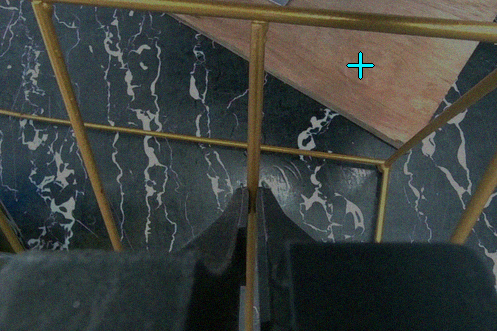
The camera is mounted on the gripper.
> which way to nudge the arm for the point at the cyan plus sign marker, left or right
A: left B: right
B
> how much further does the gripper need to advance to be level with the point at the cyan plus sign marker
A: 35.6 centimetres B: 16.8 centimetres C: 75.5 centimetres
B
